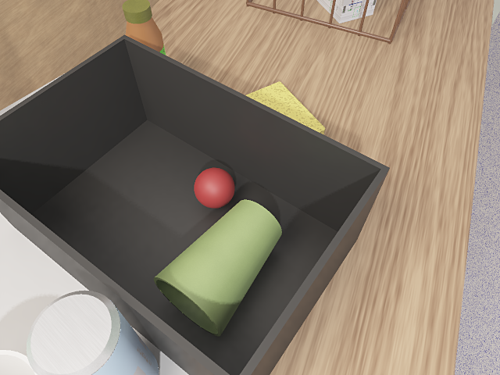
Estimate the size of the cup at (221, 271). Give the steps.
Real span ≈ 12.1 cm
Edges: (181, 311), (275, 218)
Apparent span = √((275 − 181)² + (311 − 218)²) = 132 px
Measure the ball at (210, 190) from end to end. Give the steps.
Real span ≈ 4.1 cm
Edges: (200, 202), (228, 173)
Apparent span = √((228 − 200)² + (202 − 173)²) = 40 px
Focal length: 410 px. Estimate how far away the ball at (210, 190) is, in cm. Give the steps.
Depth = focal length × real span / apparent span = 410 × 4.1 / 40 = 42.0 cm
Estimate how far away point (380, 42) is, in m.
0.615
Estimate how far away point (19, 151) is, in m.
0.382
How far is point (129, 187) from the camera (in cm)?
45.3
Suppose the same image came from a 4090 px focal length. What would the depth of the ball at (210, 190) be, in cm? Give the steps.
Depth = focal length × real span / apparent span = 4090 × 4.1 / 40 = 419.2 cm
